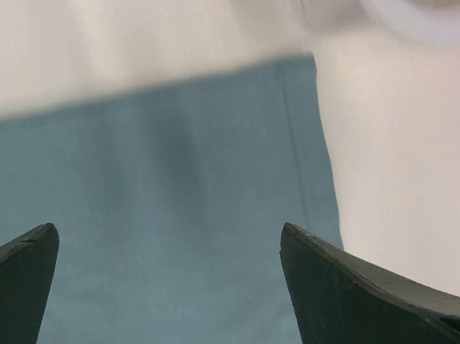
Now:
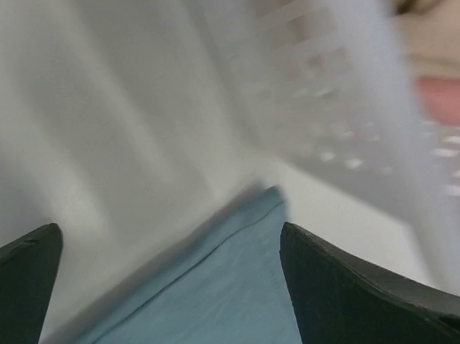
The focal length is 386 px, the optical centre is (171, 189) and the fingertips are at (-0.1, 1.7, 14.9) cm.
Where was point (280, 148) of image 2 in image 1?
[304, 12]
